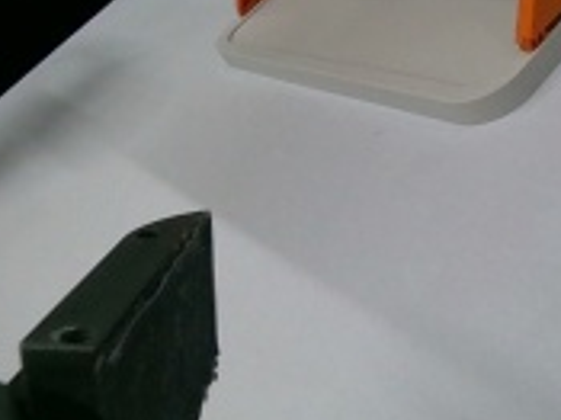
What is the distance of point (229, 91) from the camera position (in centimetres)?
40.4

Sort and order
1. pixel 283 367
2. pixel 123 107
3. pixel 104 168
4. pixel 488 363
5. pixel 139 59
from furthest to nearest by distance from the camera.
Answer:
pixel 139 59, pixel 123 107, pixel 104 168, pixel 283 367, pixel 488 363

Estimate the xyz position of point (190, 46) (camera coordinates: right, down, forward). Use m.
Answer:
(-0.061, -0.114, 0.496)

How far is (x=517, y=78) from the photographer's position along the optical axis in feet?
0.799

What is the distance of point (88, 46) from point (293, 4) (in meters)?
0.293

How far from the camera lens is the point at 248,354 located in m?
0.245

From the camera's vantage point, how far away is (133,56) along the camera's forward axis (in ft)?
1.811

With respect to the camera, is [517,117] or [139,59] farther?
[139,59]

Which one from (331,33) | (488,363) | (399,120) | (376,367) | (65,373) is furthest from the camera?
(331,33)

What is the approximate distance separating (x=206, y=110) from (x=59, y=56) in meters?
0.334

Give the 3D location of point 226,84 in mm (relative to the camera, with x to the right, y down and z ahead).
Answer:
(-30, -73, 413)

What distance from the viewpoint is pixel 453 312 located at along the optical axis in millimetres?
203

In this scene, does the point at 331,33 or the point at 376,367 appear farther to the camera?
the point at 331,33

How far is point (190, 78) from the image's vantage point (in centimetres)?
45.1

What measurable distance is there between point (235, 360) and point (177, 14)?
38.3 centimetres

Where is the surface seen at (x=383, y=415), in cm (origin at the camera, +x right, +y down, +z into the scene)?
(2.9, 5.8, 19.4)

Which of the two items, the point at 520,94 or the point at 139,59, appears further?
the point at 139,59

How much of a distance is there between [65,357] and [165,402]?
0.019 m

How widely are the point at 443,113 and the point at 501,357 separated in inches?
4.39

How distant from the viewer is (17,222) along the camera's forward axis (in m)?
0.451

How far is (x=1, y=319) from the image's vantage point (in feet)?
1.232

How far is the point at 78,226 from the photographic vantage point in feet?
1.305

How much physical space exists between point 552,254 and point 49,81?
1.753 ft
